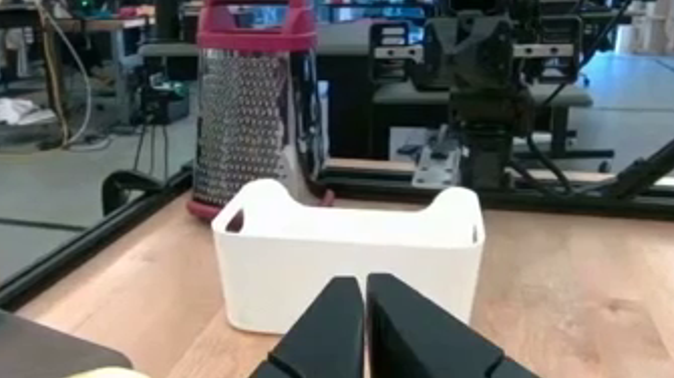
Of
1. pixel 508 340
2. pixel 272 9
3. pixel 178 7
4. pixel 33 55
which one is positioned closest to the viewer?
pixel 508 340

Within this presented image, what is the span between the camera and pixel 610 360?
456 mm

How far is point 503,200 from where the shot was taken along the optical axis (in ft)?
2.460

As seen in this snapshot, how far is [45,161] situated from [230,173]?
3840 millimetres

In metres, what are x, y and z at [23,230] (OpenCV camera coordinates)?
(-1.470, 0.194, 2.950)

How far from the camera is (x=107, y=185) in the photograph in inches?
30.17

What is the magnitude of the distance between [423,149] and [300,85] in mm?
273

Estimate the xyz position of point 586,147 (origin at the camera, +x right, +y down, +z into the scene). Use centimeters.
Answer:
(142.3, -23.7, 382.8)

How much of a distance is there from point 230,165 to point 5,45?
4.892m

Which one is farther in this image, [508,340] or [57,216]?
[57,216]

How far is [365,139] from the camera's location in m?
1.162

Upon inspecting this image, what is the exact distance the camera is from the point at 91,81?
4.791 metres

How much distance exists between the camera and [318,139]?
2.394 ft

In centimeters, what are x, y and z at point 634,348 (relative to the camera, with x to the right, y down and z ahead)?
(20.8, 11.3, 47.1)

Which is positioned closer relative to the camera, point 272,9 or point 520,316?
point 520,316

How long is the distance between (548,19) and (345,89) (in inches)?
22.59

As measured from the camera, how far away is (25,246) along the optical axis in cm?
279.5

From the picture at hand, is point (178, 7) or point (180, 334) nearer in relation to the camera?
point (180, 334)

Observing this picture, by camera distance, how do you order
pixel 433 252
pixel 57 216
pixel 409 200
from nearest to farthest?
pixel 433 252, pixel 409 200, pixel 57 216

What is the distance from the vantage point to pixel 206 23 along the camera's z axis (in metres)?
0.652

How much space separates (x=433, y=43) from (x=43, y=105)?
4.968 metres

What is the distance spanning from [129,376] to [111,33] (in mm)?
4958

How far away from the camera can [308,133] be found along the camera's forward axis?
695mm
